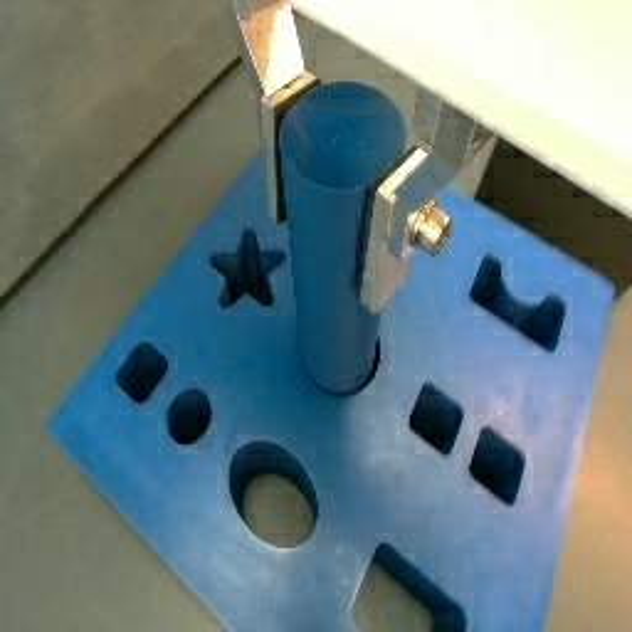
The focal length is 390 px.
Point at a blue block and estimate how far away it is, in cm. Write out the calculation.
Pixel: (455, 467)
Edges: (98, 359), (577, 459)
Apparent span = √((577 − 98)² + (459 − 359)²) = 489 px
Real span ≈ 24.4 cm
Depth = focal length × real span ÷ apparent span = 390 × 24.4 ÷ 489 = 19.5 cm
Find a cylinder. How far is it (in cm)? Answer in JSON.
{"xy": [339, 139], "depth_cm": 12.2}
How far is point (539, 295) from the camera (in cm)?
22.3
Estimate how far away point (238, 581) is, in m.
0.16
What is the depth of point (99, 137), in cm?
29.1
